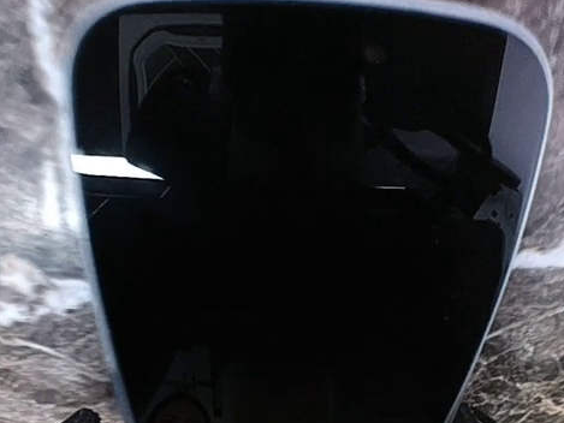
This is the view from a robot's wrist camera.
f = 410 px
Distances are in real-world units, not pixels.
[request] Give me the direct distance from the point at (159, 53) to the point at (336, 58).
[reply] 0.031 m
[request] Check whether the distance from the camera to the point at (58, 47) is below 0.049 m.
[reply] no
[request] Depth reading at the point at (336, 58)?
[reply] 0.066 m
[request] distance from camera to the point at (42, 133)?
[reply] 0.072 m
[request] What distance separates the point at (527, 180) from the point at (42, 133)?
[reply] 0.098 m
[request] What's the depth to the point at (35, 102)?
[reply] 0.069 m
